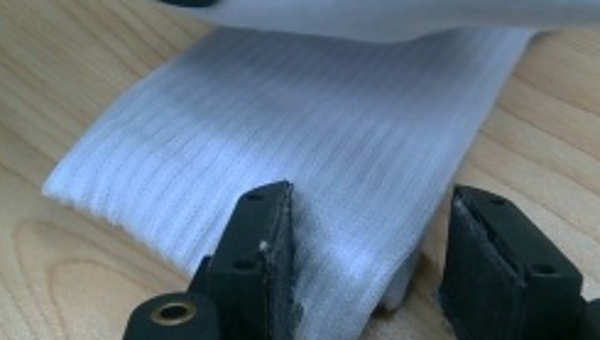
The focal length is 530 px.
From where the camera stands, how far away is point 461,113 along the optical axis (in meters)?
0.117

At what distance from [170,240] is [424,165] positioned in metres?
0.053

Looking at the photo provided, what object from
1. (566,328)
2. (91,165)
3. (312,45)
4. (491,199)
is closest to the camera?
(566,328)

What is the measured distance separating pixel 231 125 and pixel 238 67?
1.9cm

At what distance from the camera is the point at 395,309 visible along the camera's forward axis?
10.0cm

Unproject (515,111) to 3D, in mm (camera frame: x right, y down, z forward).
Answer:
(54, -15, 132)

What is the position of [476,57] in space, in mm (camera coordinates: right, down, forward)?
(43, -27, 129)

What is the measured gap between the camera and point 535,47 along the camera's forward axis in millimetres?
143

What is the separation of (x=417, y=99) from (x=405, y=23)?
2.9cm

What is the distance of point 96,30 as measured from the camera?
160 mm

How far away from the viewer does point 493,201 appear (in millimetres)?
88

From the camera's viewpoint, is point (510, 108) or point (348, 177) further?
point (510, 108)

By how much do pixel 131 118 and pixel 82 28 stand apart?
5.9 centimetres

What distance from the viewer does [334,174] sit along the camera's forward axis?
10.7cm

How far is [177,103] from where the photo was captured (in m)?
0.122

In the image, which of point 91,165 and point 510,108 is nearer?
point 91,165

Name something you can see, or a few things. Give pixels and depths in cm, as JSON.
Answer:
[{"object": "sock", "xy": [324, 152], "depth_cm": 11.0}]

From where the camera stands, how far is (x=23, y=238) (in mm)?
122
